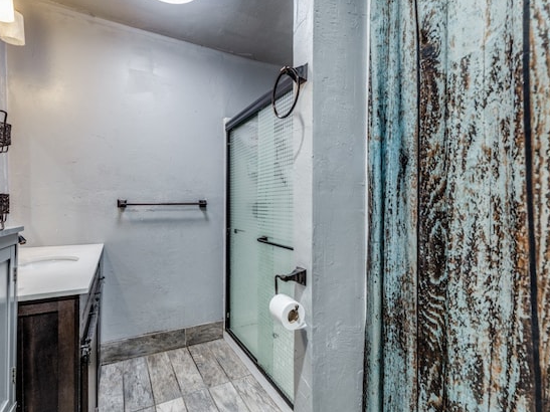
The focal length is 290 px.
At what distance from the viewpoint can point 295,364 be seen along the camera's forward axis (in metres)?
1.02

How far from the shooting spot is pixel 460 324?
0.69m

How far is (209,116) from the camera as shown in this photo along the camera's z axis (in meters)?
2.42

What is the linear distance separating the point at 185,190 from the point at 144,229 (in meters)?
0.44

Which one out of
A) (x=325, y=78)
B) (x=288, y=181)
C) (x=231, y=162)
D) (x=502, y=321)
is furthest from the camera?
(x=231, y=162)

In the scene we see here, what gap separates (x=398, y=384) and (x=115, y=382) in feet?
6.00

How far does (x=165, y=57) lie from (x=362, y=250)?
219 centimetres

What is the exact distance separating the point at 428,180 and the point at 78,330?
1259 millimetres

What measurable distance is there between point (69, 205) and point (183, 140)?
37.3 inches

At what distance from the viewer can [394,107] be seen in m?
0.83

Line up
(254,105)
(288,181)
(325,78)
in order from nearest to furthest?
(325,78)
(288,181)
(254,105)

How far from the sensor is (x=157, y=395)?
173 centimetres

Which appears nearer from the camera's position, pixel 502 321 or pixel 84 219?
pixel 502 321

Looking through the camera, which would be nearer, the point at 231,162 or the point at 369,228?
the point at 369,228

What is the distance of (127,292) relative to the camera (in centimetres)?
214

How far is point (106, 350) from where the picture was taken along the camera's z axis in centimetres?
204

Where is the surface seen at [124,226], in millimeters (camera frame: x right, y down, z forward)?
(-1143, 154, 2122)

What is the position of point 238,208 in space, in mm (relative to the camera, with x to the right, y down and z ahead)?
(-295, 19, 2292)

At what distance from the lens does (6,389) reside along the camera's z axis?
0.84 metres

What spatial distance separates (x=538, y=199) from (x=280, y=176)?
1.20 metres

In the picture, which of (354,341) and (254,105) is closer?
(354,341)

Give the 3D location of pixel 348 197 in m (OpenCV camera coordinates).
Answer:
(0.24, -0.03, 0.96)

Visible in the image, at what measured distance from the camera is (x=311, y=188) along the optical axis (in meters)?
0.92
